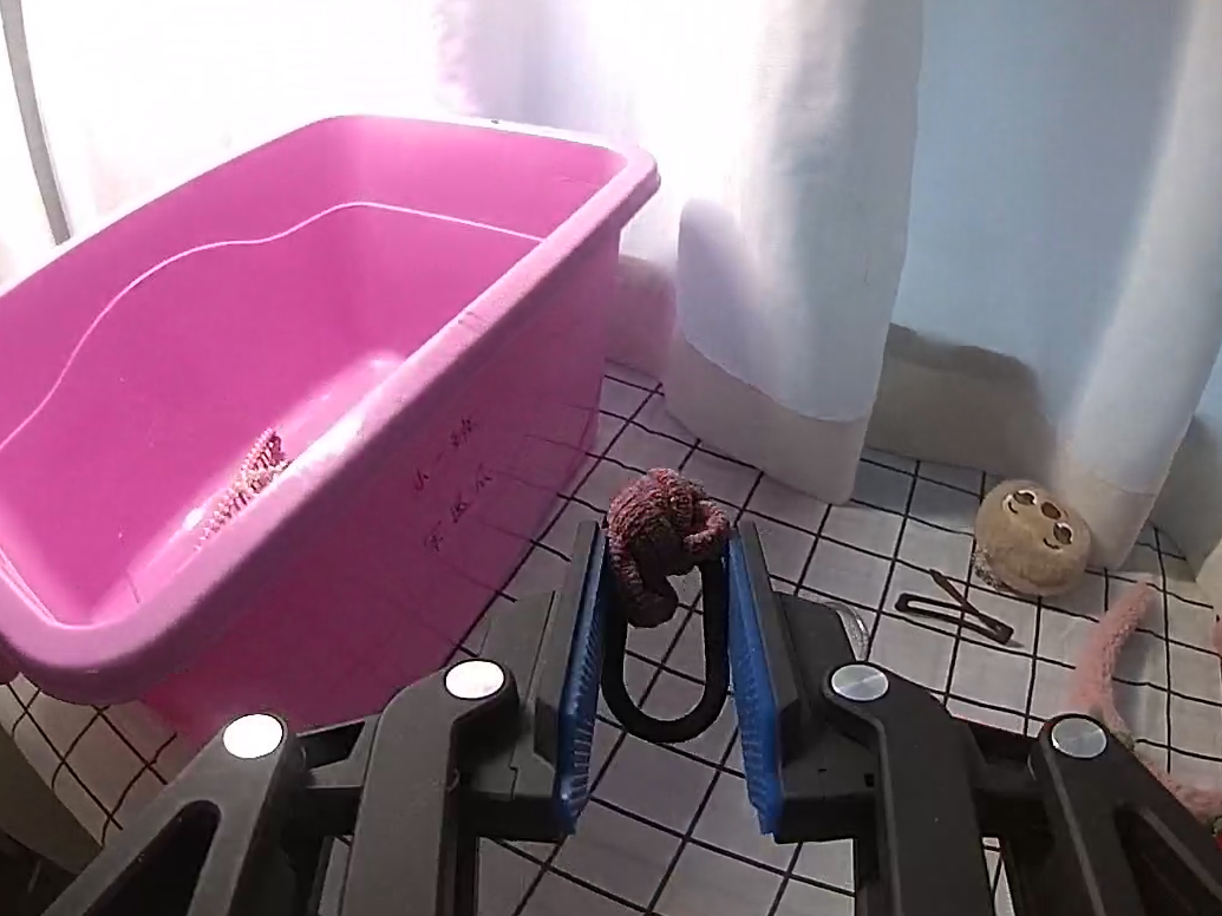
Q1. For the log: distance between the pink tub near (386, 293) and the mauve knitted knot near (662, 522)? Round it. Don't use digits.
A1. Forty-three centimetres.

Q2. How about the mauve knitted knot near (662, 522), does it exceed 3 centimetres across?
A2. Nope.

